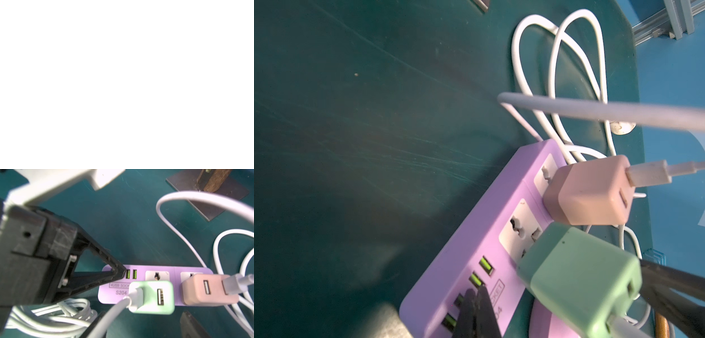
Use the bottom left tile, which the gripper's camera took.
Q1. If I wanted my jaws lined up with the dull metal plate at pixel (234, 191), how far would I slide sideways, in centimeters?
A1. Right 21.8 cm.

Q2. Does pointing the jaws straight at the dull metal plate at pixel (234, 191) require an upward or a downward shift in the gripper camera image?
A2. Up.

Q3. Is the wooden trunk at pixel (213, 176) left or right of the robot hand?
A3. Right.

Q4. How far is the wooden trunk at pixel (213, 176) displaced vertically from the end effector's aim, in the end effector frame, in centimeters?
A4. Up 12.3 cm.

